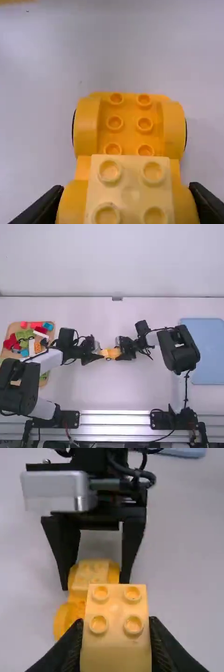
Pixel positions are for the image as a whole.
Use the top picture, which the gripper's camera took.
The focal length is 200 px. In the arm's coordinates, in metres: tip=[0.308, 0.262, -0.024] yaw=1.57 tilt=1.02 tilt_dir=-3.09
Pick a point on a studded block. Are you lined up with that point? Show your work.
Studded block: pixel (129, 202)
Going straight down, the gripper lands at: (128, 195)
Offset right in the image ≈ 0.003 m
Offset up in the image ≈ -0.008 m
Image right, in the arm's axes = (cos(yaw), sin(yaw)) = (cos(1.57), sin(1.57)) = (0.001, 1.000)
Image up, in the arm's axes = (-sin(yaw), cos(yaw)) = (-1.000, 0.001)
Move = offset right × image right + offset up × image up = 0.003 × (0.001, 1.000) + (-0.008) × (-1.000, 0.001) = (0.008, 0.003) m
Goal = tip + move = (0.308, 0.262) + (0.008, 0.003) = (0.316, 0.265) m
Distance to move = √(0.008² + 0.003²) = 0.009 m
Lined up (within 0.02 m)? 0.009 < 0.02, so yes
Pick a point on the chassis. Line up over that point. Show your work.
Chassis: pixel (130, 111)
Going straight down, the gripper lands at: (128, 195)
Offset right in the image ≈ 0.003 m
Offset up in the image ≈ 0.038 m
Image right, in the arm's axes = (cos(yaw), sin(yaw)) = (cos(1.57), sin(1.57)) = (0.001, 1.000)
Image up, in the arm's axes = (-sin(yaw), cos(yaw)) = (-1.000, 0.001)
Move = offset right × image right + offset up × image up = 0.003 × (0.001, 1.000) + 0.038 × (-1.000, 0.001) = (-0.038, 0.003) m
Goal = tip + move = (0.308, 0.262) + (-0.038, 0.003) = (0.270, 0.265) m
Distance to move = √((-0.038)² + 0.003²) = 0.038 m
Lined up before moving (within 0.02 m)? 0.038 ≥ 0.02, so no
